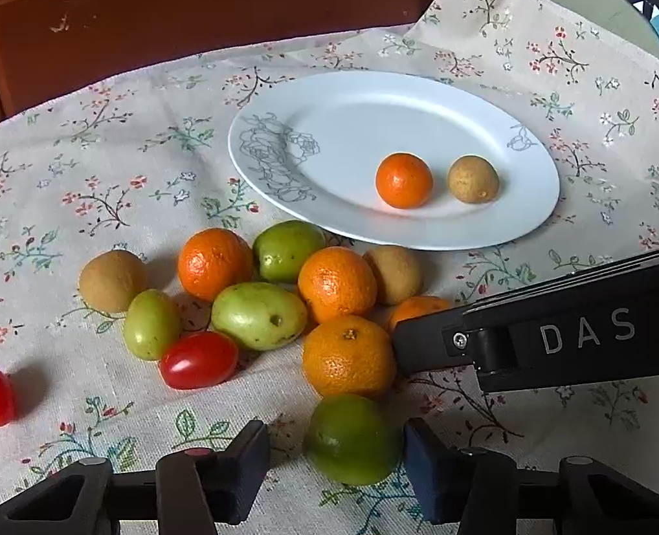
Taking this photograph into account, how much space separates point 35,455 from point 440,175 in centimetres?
25.4

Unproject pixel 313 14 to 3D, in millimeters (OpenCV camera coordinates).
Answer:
(-15, -232, 398)

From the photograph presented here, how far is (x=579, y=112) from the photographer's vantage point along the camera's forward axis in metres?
0.361

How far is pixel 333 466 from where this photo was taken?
14.2cm

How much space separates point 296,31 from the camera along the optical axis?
15.88 inches

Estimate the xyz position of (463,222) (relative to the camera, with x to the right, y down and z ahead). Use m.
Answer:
(0.069, -0.024, 0.245)

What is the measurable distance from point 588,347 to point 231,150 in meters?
0.226

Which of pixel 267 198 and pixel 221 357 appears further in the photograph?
pixel 267 198

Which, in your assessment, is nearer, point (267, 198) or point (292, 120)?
point (267, 198)

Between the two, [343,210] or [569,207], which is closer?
[343,210]

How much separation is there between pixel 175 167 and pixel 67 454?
17.8cm

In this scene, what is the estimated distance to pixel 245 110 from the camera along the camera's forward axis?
0.302 meters

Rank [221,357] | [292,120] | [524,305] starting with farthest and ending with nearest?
1. [292,120]
2. [221,357]
3. [524,305]

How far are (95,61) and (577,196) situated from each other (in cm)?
37.1

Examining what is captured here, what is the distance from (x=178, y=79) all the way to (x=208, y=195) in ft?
0.495

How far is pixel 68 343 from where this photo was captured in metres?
0.188

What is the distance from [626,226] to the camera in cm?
26.9

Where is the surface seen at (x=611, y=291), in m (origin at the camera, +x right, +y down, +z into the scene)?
(0.048, 0.003, 0.073)

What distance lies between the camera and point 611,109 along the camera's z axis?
33.5 cm

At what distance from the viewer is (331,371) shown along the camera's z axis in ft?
0.538

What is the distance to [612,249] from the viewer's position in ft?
0.828

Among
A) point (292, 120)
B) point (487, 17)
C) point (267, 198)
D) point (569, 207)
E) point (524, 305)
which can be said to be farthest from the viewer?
point (487, 17)

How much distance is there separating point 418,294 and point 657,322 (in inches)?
5.49
